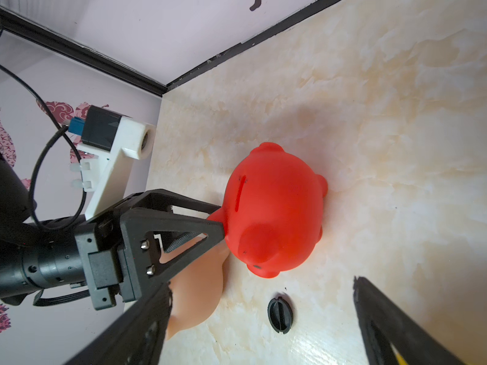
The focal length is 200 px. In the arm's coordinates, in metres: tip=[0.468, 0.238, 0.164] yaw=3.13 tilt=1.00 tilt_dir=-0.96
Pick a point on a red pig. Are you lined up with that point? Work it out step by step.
Red pig: pixel (269, 213)
Going straight down, the gripper lands at: (364, 267)
Offset right in the image ~ -0.039 m
Offset up in the image ~ 0.042 m
Image right, in the arm's axes = (cos(yaw), sin(yaw)) = (cos(3.13), sin(3.13)) = (-1.000, 0.012)
Image up, in the arm's axes = (-sin(yaw), cos(yaw)) = (-0.012, -1.000)
Move = offset right * image right + offset up * image up = -0.039 * (-1.000, 0.012) + 0.042 * (-0.012, -1.000) = (0.038, -0.042) m
Goal = tip + move = (0.468, 0.238) + (0.038, -0.042) = (0.506, 0.196) m
Length of the move = sqrt(0.038**2 + (-0.042)**2) = 0.057 m
Lined up (within 0.02 m)? 0.057 >= 0.02, so no
